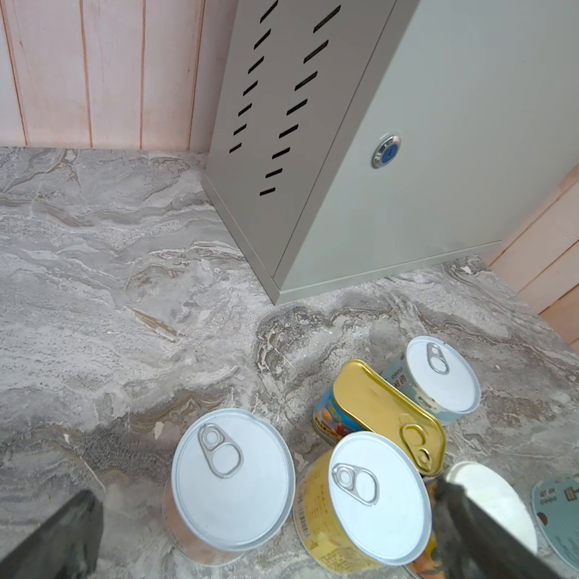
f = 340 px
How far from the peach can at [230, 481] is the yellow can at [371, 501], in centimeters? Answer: roughly 9.4 centimeters
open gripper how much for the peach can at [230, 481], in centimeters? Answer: roughly 7.4 centimeters
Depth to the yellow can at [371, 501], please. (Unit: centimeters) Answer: roughly 21.9 centimeters
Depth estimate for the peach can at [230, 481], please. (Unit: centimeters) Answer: roughly 20.0 centimeters
